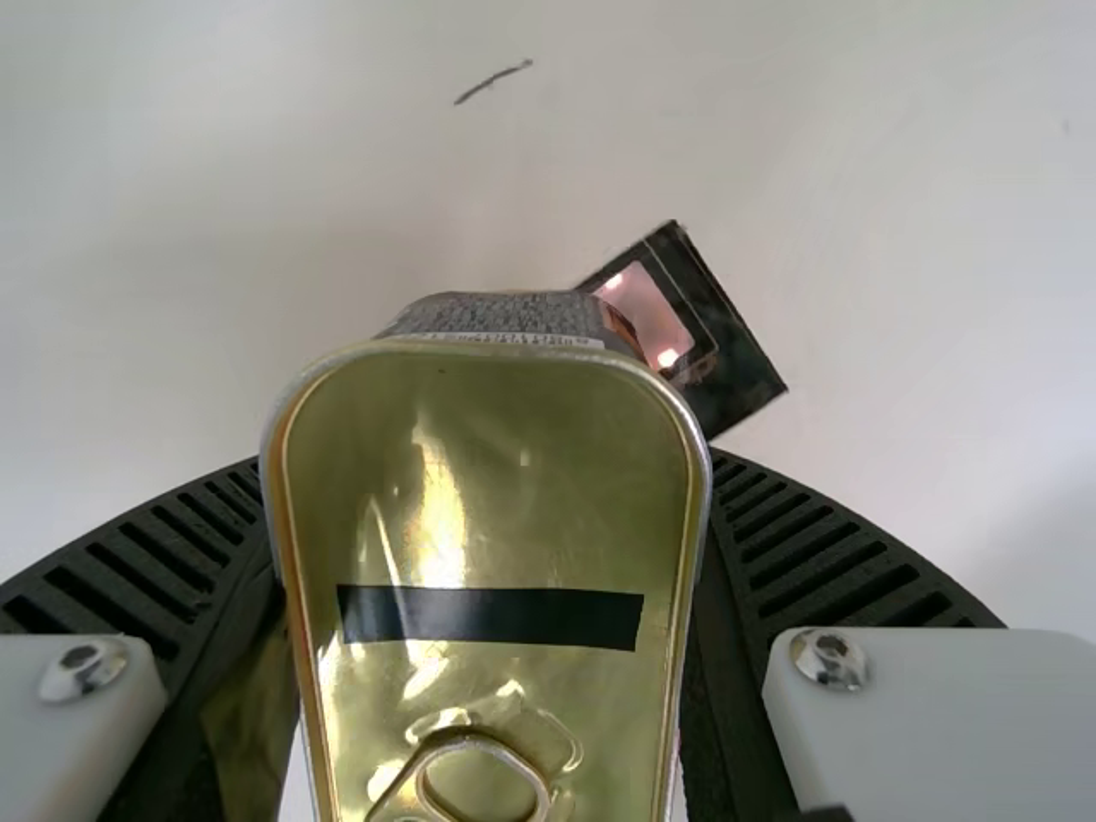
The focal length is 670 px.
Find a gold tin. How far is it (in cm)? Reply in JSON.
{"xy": [485, 504], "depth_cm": 9.2}
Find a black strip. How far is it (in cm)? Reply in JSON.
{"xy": [379, 612], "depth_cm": 9.5}
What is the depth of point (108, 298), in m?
0.190
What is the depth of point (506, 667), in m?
0.098
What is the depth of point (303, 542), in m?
0.091
